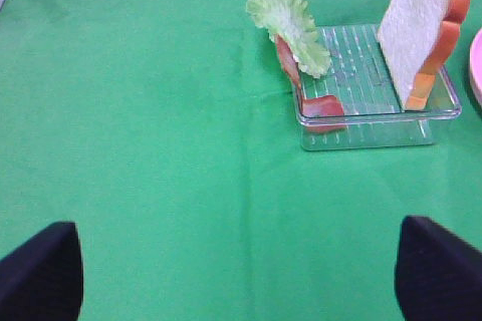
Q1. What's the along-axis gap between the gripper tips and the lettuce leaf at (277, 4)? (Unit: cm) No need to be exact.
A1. Approximately 38 cm.

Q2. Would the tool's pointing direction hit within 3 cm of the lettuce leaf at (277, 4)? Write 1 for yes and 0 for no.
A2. 0

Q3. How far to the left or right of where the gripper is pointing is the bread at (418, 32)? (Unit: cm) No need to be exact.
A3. Right 16 cm.

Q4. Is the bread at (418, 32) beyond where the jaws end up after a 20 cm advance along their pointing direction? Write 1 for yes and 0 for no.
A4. 1

